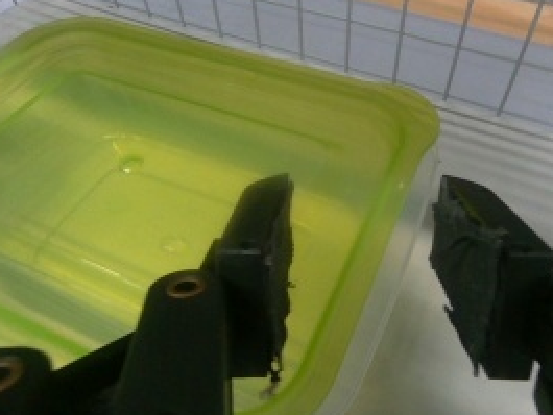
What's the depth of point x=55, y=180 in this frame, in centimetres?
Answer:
Around 19.3 centimetres.
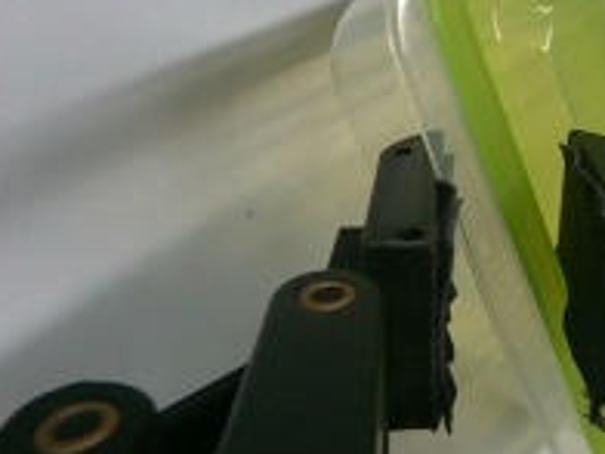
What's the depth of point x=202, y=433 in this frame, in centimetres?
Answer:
Around 6.9 centimetres.
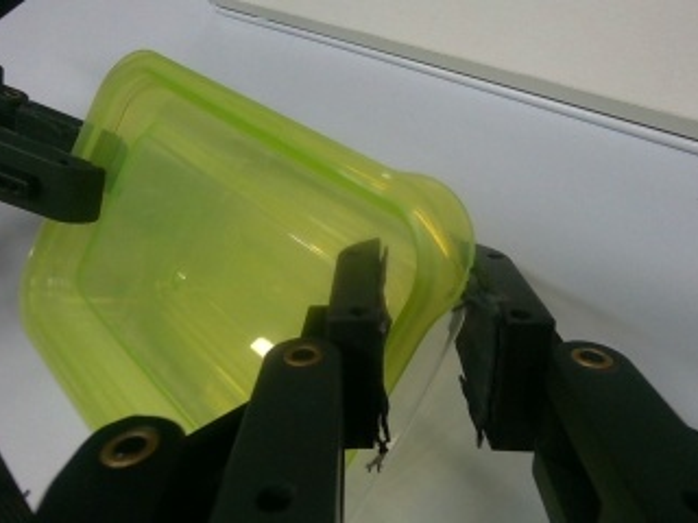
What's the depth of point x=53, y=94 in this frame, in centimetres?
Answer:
Around 34.5 centimetres.
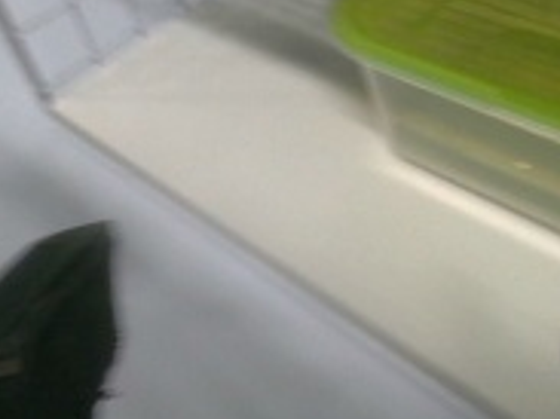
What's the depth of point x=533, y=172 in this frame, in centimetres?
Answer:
Around 18.5 centimetres.
